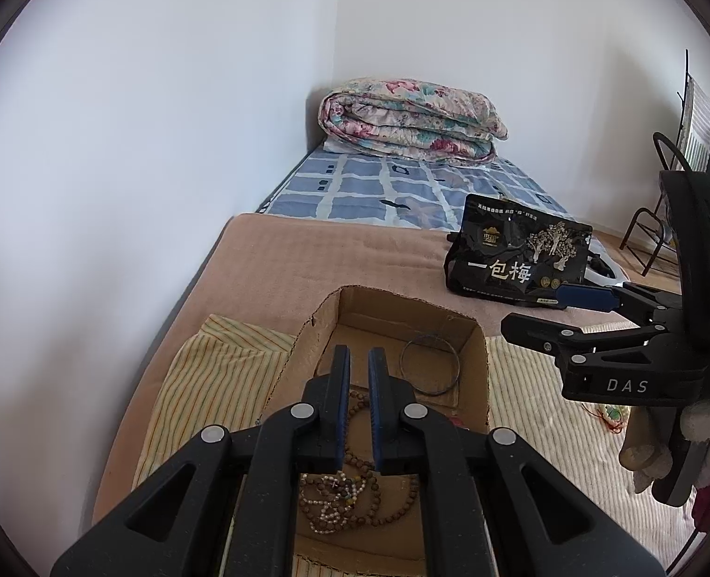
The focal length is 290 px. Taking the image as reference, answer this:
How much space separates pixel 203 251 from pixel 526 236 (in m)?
0.512

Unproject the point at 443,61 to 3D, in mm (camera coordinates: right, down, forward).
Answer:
(456, -1163, 1087)

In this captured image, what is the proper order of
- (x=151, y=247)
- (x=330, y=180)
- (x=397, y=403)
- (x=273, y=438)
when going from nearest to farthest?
(x=273, y=438), (x=397, y=403), (x=151, y=247), (x=330, y=180)

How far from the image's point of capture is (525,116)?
1207mm

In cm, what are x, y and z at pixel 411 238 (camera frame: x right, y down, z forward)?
(10.4, -9.3, 52.2)

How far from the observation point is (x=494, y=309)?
1.312 ft

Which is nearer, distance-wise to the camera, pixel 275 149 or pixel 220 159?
pixel 220 159

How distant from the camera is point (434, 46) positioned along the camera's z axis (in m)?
1.040

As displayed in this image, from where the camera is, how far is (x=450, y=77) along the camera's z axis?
3.751 ft

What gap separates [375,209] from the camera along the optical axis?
25.25 inches

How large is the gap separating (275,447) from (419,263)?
438mm

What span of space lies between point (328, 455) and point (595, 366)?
108 mm

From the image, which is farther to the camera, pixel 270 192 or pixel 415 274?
pixel 270 192

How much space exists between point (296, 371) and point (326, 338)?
7.2 cm

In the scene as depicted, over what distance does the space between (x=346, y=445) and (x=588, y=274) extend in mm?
543

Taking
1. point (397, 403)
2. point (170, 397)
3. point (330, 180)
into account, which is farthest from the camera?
point (330, 180)

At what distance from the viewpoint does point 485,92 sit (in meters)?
1.164

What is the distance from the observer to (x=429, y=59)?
3.577ft

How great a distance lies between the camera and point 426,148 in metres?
0.996

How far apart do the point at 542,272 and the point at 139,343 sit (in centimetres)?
57.9

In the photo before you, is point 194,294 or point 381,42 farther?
point 381,42

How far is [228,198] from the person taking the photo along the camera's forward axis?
491 millimetres

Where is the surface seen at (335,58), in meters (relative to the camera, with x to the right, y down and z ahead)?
(-0.102, -1.172, 1.127)
